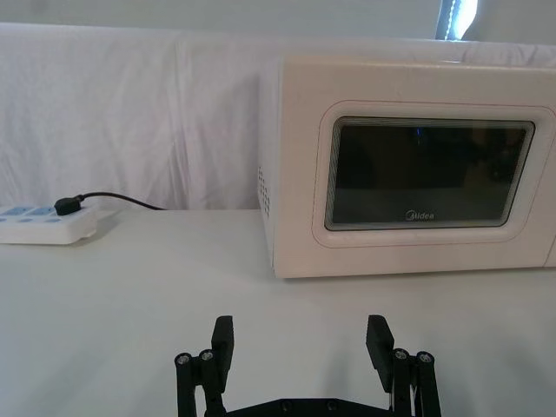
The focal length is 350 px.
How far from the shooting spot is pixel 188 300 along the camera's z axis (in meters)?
0.37

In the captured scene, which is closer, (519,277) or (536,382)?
(536,382)

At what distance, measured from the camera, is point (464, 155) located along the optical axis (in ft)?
1.22

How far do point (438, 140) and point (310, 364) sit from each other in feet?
0.84

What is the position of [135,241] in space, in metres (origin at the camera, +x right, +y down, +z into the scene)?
(-0.210, 0.049, 0.495)

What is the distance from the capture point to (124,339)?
31.7 centimetres

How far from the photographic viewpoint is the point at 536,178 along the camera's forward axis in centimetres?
39.0

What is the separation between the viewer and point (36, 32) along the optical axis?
0.56 meters

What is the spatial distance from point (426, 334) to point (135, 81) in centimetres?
58.6

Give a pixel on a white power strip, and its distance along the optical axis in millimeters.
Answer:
(44, 224), 462 millimeters

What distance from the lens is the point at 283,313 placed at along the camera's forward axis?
359mm

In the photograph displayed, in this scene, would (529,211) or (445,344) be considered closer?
(445,344)

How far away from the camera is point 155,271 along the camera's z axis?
42.6 cm

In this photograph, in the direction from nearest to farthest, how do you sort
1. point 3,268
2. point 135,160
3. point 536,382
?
point 536,382 < point 3,268 < point 135,160

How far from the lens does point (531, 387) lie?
0.28m

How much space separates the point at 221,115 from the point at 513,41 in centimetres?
77.5

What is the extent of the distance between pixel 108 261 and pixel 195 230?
13.4cm

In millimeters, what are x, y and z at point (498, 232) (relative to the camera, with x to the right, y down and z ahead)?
(263, 29, 413)
